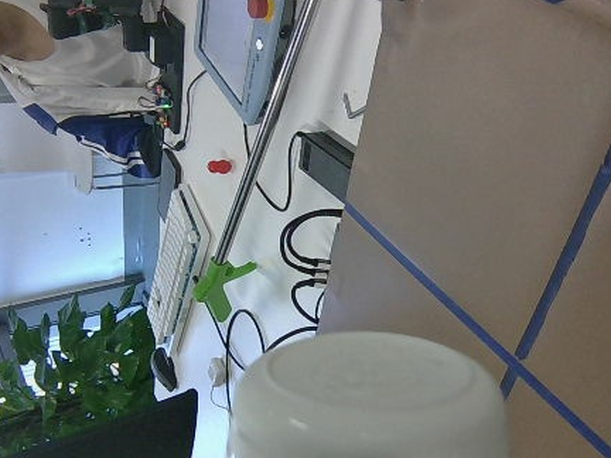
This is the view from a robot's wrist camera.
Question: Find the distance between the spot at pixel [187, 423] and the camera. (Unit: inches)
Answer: 39.1 inches

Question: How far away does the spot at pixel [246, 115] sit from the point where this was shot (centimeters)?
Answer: 90.3 centimeters

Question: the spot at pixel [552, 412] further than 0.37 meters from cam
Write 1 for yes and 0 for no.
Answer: 1

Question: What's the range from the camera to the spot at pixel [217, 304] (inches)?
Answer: 39.5 inches

